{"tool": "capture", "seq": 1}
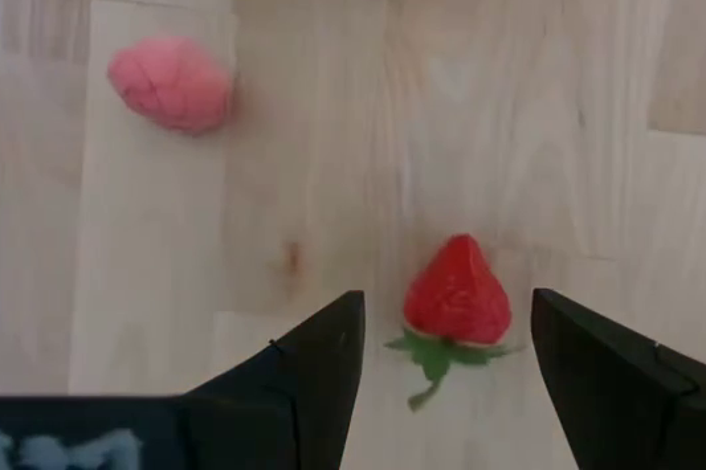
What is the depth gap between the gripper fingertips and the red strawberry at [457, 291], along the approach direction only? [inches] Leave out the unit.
0.4
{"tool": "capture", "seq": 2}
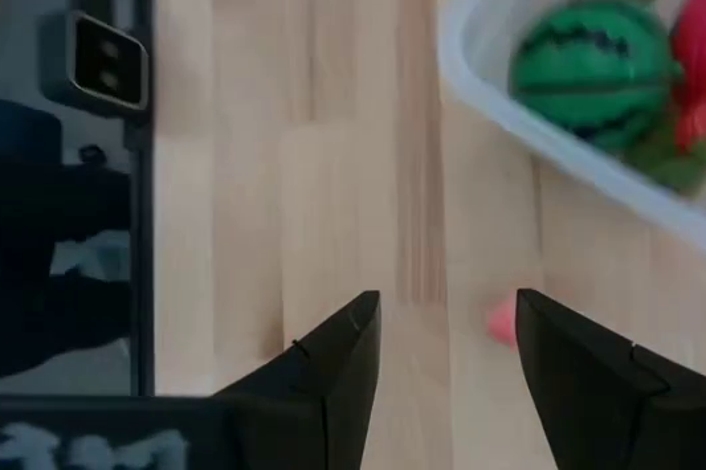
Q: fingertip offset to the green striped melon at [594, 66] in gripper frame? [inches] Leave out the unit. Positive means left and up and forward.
-2.0, 2.3, 2.2
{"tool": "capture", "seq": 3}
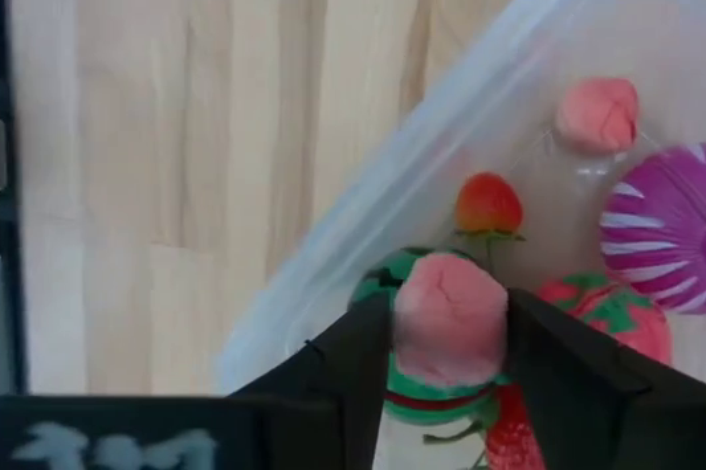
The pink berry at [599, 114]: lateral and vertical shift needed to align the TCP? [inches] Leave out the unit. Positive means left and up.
-2.1, 1.7
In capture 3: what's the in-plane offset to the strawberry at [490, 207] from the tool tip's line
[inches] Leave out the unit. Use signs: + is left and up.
-0.7, 0.5
